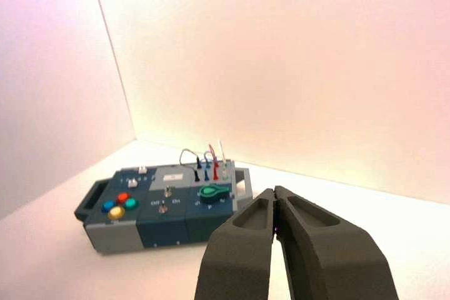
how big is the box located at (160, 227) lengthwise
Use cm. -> 38.6
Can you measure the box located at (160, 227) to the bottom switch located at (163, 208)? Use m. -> 0.044
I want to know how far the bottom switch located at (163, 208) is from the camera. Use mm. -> 578
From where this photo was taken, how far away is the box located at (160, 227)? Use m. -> 0.552
